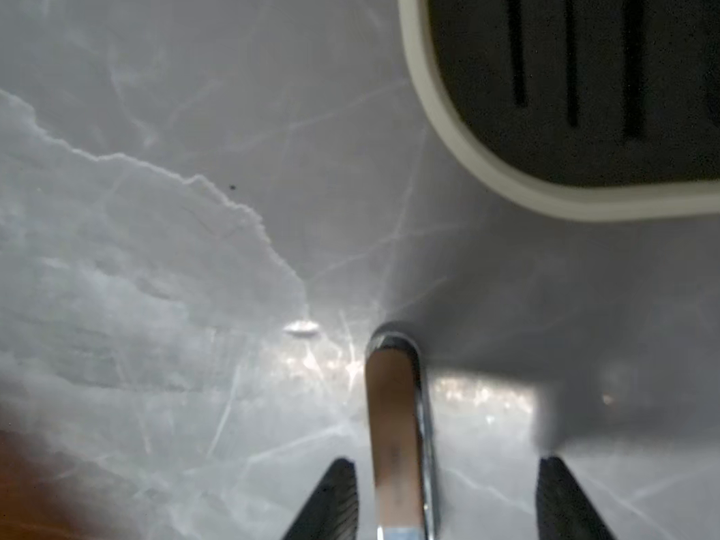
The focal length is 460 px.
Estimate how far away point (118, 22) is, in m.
0.088
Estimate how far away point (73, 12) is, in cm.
8.9
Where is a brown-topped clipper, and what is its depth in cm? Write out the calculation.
Position in the image: (395, 448)
Opposite edges: (372, 461), (435, 456)
Size in pixels = √((435 - 372)² + (461 - 456)²) = 63 px
True size ≈ 1.5 cm
Distance = focal length × true size / size in pixels = 460 × 1.5 / 63 = 11.0 cm
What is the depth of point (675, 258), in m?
0.087
